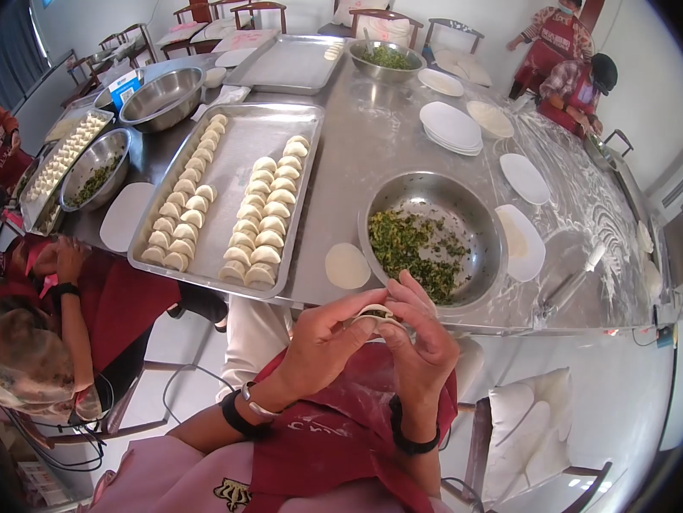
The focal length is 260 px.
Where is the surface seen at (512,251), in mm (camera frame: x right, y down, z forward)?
(397, -8, 516)

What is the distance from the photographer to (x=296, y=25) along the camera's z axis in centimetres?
165.9

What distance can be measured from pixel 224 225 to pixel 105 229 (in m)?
0.347

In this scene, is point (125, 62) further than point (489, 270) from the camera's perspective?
Yes

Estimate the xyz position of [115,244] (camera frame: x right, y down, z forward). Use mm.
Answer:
(-538, -22, 451)

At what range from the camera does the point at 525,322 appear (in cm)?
46.5

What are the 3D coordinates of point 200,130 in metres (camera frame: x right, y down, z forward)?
(-0.379, -0.337, 0.574)

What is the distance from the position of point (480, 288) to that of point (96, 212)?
0.913m

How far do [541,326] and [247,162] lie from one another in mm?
786

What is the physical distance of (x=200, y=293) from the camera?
0.819 metres

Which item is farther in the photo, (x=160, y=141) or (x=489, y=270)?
(x=160, y=141)

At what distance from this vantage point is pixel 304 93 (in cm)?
68.8

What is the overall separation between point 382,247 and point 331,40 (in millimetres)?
1076

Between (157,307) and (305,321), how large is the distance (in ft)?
1.897

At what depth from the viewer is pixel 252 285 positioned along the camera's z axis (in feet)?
1.455

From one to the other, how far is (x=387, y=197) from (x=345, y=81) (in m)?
0.598

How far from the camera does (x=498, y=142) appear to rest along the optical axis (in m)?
0.706

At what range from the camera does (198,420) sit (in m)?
0.251

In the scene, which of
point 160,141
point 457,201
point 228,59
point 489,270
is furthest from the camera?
point 228,59

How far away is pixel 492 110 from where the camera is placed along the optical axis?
70.1 centimetres

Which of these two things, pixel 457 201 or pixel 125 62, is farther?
pixel 125 62

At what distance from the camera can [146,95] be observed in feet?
1.831

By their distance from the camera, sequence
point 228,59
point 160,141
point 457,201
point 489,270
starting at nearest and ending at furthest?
point 489,270
point 457,201
point 160,141
point 228,59
